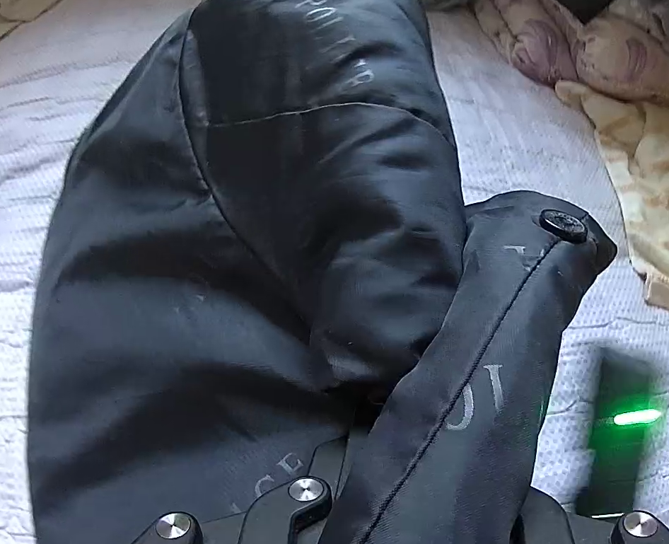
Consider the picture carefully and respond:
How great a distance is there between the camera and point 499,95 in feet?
1.658

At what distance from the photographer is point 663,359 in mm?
323

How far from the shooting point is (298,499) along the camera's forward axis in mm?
80

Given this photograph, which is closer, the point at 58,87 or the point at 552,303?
the point at 552,303

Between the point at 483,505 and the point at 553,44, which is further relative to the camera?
the point at 553,44

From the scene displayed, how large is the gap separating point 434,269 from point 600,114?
0.573 meters

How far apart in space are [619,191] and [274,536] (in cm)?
52.7

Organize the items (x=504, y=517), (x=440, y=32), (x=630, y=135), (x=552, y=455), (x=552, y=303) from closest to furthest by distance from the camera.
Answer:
(x=504, y=517), (x=552, y=303), (x=552, y=455), (x=630, y=135), (x=440, y=32)

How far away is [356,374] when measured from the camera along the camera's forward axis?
11.2 centimetres

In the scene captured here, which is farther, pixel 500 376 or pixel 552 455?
pixel 552 455

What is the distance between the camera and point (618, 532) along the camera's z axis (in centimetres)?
5.9

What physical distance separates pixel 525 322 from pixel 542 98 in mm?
559

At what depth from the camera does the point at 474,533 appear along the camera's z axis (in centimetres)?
6.8

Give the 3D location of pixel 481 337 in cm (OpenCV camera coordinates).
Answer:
(3.2, 1.4, 9.0)

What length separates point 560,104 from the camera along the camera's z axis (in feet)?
1.743

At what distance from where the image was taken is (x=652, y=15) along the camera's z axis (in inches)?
14.29

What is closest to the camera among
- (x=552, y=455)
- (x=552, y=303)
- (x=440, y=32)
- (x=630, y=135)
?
(x=552, y=303)

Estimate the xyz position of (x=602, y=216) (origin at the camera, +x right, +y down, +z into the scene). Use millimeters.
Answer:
(294, -67, 416)

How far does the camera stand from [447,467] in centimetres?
7.5

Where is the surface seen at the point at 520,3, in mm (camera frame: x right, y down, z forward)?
(279, -445, 563)

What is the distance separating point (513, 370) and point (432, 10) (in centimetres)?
73.1

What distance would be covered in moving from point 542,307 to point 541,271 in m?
0.011
